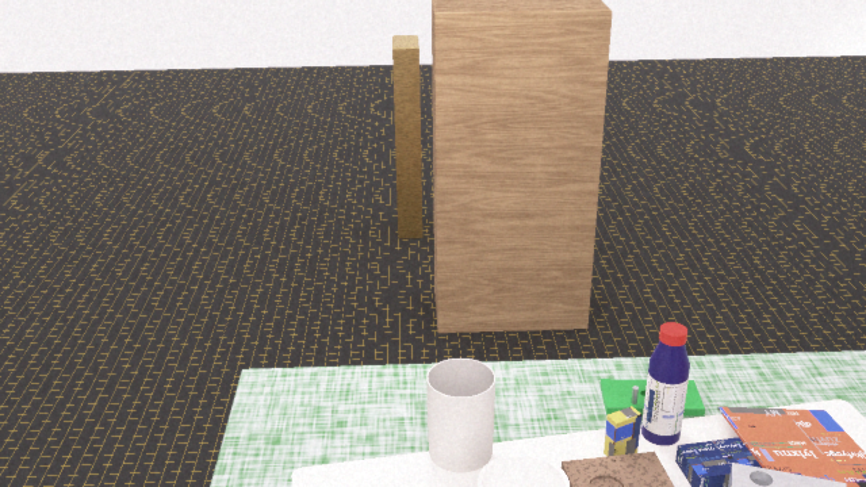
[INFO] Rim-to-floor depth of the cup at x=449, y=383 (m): 0.101
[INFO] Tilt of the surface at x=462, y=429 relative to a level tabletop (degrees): 89
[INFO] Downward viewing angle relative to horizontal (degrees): 26
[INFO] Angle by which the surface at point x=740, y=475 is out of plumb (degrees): 90
